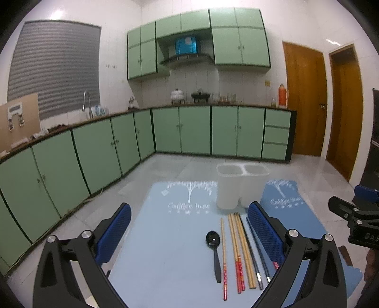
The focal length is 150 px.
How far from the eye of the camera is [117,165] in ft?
5.04

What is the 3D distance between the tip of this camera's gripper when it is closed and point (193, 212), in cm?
31.0

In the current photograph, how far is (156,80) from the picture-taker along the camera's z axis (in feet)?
7.97

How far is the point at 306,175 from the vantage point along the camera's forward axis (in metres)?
1.43

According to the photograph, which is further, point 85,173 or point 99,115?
point 99,115

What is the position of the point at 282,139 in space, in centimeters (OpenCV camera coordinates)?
(125.8, -29.1, 166.8)

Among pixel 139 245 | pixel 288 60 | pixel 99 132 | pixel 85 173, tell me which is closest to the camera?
pixel 139 245

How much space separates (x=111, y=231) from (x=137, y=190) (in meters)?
1.45

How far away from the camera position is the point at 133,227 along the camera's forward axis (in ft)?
1.17

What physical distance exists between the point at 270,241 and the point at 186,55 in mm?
2257

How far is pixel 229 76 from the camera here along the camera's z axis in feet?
6.64

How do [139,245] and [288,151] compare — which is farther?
[288,151]

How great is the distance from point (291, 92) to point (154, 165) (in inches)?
98.16

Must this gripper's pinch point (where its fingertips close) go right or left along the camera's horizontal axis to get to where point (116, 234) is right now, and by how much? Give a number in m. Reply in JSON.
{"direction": "left", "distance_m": 0.050}

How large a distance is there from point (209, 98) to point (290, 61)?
162.5 cm

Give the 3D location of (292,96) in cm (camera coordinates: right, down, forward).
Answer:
(170.5, -107.7, 178.0)

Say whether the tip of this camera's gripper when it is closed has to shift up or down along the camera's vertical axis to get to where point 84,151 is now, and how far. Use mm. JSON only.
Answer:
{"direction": "up", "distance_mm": 121}

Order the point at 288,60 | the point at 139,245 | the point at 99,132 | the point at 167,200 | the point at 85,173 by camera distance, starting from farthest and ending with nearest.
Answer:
1. the point at 288,60
2. the point at 99,132
3. the point at 85,173
4. the point at 167,200
5. the point at 139,245

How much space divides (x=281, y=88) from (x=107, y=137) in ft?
7.45

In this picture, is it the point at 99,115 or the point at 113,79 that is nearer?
the point at 99,115

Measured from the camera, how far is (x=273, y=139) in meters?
1.71

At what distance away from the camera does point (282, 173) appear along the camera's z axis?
61.68 inches

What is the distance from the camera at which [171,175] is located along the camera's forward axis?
1698mm

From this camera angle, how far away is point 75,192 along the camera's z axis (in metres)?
1.05

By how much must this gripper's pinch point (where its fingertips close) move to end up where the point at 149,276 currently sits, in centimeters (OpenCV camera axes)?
(-8.4, 20.7, 9.5)

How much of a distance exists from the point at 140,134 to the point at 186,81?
1.24m

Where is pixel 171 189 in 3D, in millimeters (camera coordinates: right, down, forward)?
(-69, 106, 529)
